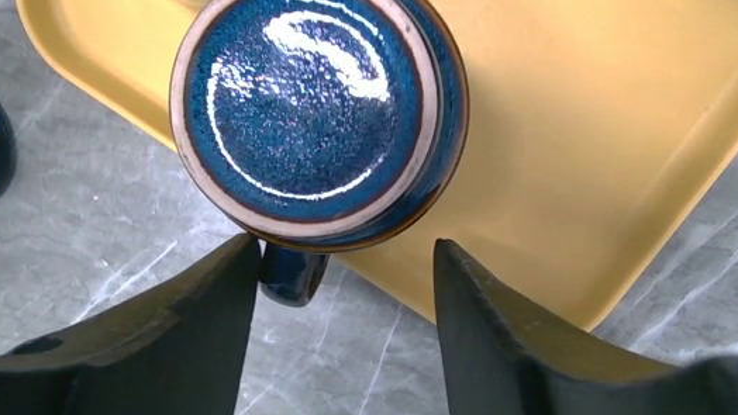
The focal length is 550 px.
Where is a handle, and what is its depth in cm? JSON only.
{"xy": [292, 275], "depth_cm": 13.6}
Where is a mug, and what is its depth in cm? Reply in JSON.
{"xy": [320, 92], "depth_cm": 9.6}
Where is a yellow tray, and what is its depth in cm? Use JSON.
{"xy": [627, 68], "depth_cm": 16.8}
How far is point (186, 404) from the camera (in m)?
0.09
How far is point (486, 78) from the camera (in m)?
0.17
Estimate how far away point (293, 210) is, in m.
0.10
